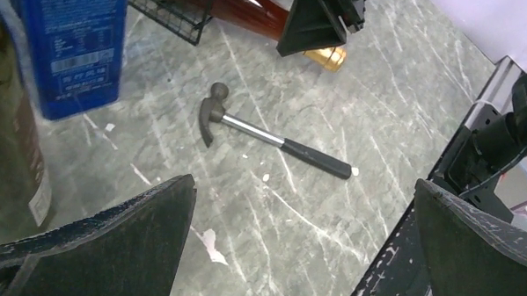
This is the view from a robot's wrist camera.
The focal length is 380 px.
1. If the gold cap at [329, 56] moves right, does it get farther from the gripper?
Yes.
2. With a forward move of 48 centimetres, do the fingertips end up beyond where they'd be level with the gold cap at [329, 56]?
Yes.
